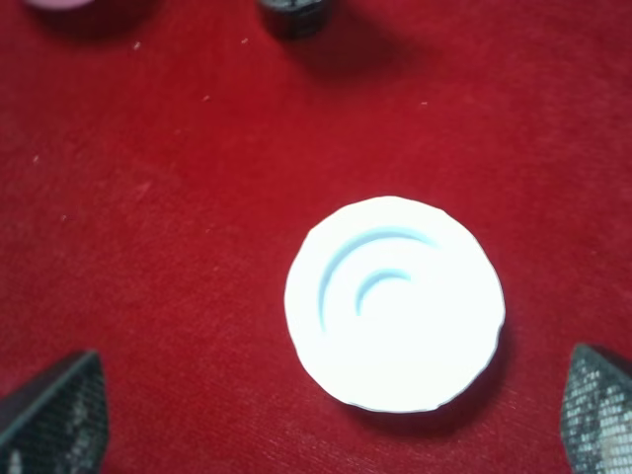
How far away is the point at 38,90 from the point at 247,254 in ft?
0.51

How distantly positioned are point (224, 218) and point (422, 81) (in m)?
0.14

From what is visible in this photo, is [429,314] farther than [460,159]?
No

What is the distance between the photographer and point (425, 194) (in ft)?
1.09

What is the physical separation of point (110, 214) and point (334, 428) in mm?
167

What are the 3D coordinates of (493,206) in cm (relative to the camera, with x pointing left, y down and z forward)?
(-9.6, -1.7, 33.1)

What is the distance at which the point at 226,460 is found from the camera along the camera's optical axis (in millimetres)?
306

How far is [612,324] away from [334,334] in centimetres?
14.9

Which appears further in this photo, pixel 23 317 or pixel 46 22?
pixel 46 22

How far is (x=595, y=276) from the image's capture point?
12.72 inches

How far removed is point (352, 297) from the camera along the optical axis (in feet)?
0.98

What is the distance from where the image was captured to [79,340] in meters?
0.32

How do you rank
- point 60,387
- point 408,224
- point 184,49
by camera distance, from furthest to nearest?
1. point 184,49
2. point 408,224
3. point 60,387

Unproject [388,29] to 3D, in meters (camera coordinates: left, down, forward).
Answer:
(-0.041, -0.122, 0.353)

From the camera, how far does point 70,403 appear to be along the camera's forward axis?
0.362ft

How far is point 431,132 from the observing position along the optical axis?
340 millimetres

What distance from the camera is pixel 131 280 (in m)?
0.33
